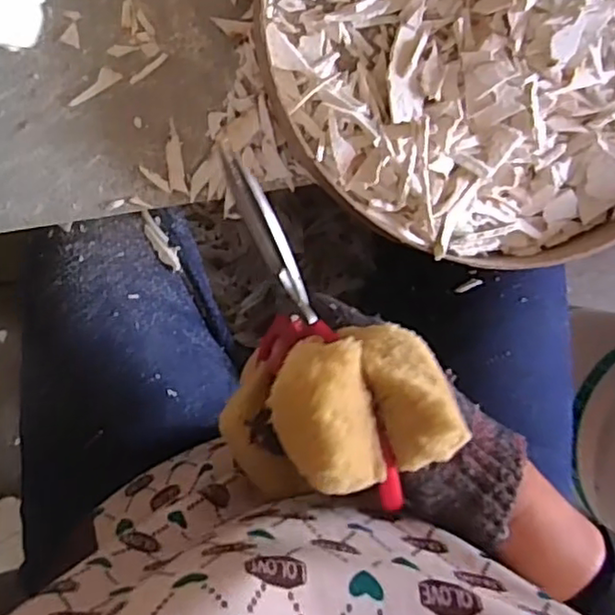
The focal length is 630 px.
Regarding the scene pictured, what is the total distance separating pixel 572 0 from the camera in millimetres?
374

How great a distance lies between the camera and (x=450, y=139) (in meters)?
0.382

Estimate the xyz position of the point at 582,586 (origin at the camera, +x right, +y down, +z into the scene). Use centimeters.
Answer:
(11.5, 11.4, 31.1)

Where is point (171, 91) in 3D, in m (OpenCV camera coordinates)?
(-0.089, -0.142, 0.393)

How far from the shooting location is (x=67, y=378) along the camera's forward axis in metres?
0.431

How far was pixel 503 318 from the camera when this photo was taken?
48.3cm

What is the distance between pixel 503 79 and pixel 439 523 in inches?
9.68

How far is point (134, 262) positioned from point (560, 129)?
0.300 m

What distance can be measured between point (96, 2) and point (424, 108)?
0.221 metres

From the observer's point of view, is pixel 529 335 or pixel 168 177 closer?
pixel 168 177

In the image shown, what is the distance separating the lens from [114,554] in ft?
0.940

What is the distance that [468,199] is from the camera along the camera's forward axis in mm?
397

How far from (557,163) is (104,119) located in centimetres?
29.4

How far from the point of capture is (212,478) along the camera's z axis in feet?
1.278

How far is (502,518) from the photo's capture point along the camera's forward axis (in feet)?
1.025

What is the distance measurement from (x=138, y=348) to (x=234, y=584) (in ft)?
0.836

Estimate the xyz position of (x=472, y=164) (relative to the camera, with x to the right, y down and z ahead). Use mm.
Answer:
(100, -89, 389)

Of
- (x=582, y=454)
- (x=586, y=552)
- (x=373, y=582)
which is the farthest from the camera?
(x=582, y=454)

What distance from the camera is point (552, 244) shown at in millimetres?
433

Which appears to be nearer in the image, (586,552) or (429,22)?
(586,552)

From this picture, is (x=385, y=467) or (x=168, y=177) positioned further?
(x=168, y=177)

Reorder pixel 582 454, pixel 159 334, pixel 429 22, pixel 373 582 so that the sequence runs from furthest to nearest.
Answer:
pixel 582 454 → pixel 159 334 → pixel 429 22 → pixel 373 582

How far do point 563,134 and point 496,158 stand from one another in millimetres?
61
